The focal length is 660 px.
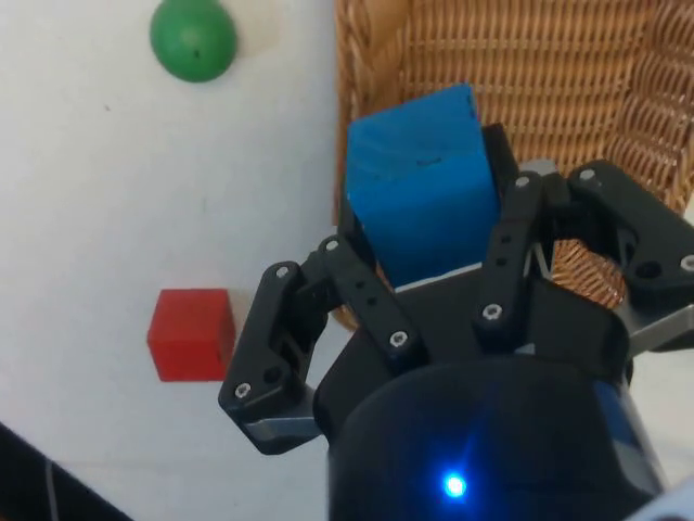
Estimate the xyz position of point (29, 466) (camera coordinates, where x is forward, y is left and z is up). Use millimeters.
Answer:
(655, 314, -191)

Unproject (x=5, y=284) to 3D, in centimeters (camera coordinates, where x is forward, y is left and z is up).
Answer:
(49.3, 25.4, -0.9)

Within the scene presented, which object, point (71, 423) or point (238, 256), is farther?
point (71, 423)

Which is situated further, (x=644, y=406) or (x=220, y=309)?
(x=644, y=406)

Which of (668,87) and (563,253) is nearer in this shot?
(668,87)

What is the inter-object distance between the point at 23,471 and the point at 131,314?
27.4 centimetres

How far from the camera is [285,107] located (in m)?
0.39

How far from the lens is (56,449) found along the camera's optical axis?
63.7 centimetres

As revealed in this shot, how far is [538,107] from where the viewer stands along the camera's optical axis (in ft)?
1.23

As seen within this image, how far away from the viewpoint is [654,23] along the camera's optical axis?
1.127 feet

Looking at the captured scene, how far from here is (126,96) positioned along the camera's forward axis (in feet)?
1.28

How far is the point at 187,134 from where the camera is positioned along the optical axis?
1.331 feet

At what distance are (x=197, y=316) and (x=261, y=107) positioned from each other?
162 millimetres

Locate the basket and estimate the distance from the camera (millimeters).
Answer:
[564, 76], 364 millimeters

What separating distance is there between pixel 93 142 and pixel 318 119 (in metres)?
0.14

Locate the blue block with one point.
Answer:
(423, 190)

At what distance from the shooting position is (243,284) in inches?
19.28

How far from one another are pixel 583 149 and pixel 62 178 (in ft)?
1.07

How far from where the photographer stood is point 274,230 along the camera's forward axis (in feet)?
1.49
